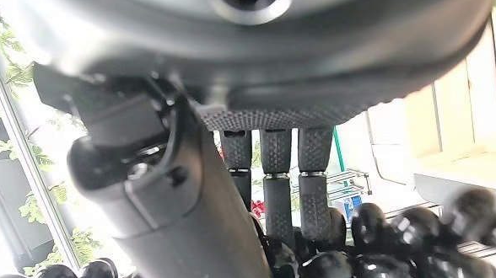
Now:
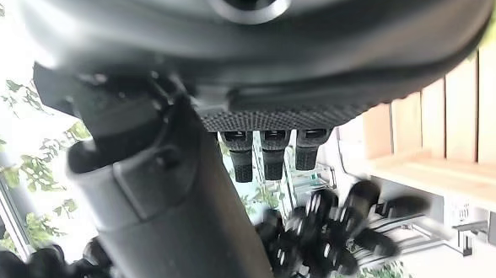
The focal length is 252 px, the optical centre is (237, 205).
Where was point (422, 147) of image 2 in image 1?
[474, 144]
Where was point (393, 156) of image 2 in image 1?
[442, 154]
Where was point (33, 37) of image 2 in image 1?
on the gripper
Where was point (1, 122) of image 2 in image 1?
[50, 144]
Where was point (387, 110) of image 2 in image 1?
[432, 106]
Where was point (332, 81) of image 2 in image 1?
on the gripper
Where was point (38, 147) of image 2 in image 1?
hidden
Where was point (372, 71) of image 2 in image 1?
on the gripper
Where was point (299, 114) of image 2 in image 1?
on the gripper
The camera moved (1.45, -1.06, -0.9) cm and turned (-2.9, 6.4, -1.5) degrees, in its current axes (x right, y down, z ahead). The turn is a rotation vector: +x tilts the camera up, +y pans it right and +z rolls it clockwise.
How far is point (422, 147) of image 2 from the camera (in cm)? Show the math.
Same point in image 1: (474, 144)
Lens distortion: small
Without the rotation = (474, 144) rotated by (2.9, -6.4, 1.5) degrees = (430, 142)
Disparity in x = 430 - 422 = 8 px, too small to triangulate
Estimated depth ~ 51.6 cm
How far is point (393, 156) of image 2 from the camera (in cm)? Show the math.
Same point in image 1: (442, 154)
Lens distortion: small
Without the rotation = (442, 154) rotated by (2.9, -6.4, 1.5) degrees = (402, 150)
Disparity in x = 402 - 393 = 9 px, too small to triangulate
Estimated depth ~ 52.4 cm
